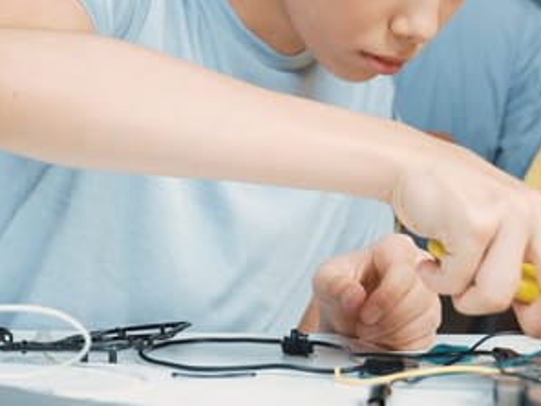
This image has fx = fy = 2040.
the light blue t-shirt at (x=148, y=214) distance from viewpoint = 5.2 ft
